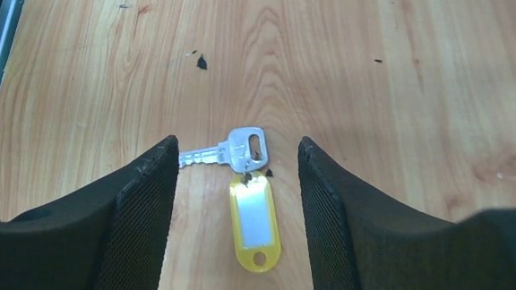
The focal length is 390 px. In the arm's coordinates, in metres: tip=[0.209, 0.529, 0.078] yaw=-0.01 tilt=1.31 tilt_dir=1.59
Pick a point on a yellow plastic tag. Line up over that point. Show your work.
Yellow plastic tag: at (252, 204)
Spot straight below the gripper: (249, 177)
Gap right in the image: about 0.002 m
Gap up in the image: about -0.013 m
Image right, in the arm's axes = (cos(yaw), sin(yaw)) = (cos(-0.01), sin(-0.01)) = (1.000, -0.010)
Image up, in the arm's axes = (-sin(yaw), cos(yaw)) = (0.010, 1.000)
Move = gap right * image right + gap up * image up = 0.002 * (1.000, -0.010) + (-0.013) * (0.010, 1.000) = (0.002, -0.013) m
New position = tip + move = (0.209, 0.529) + (0.002, -0.013) = (0.211, 0.516) m
Distance to move = sqrt(0.002^2 + (-0.013)^2) = 0.013 m
Lined up before moving (within 0.02 m)? 0.013 < 0.02, so yes
